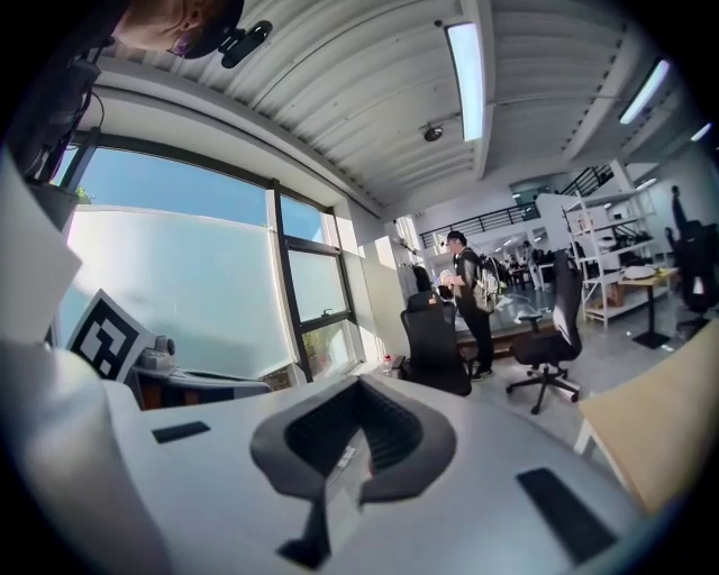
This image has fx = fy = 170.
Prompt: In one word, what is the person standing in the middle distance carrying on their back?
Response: Backpack

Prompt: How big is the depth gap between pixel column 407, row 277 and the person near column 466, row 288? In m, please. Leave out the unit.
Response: 0.47

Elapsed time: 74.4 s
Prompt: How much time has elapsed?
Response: 74.4 seconds

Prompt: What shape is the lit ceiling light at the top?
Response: It is a long, narrow rectangle.

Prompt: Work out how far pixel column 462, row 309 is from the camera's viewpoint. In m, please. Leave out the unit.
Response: 1.70

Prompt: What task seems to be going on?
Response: No clear task is visible; the gripper appears empty while a person stands in the room.

